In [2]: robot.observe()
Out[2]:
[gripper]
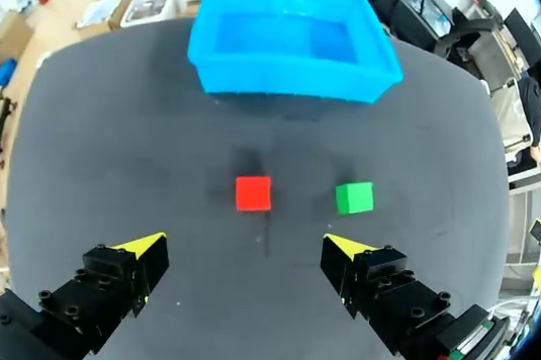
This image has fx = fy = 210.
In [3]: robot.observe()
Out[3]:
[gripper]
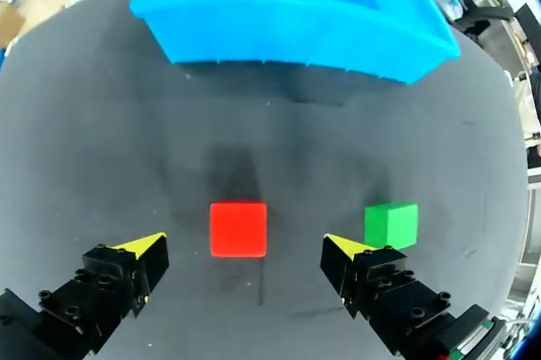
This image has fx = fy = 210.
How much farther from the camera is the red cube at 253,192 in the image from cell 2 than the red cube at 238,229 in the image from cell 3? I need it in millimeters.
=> 82mm
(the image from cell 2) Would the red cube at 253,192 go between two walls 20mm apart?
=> no
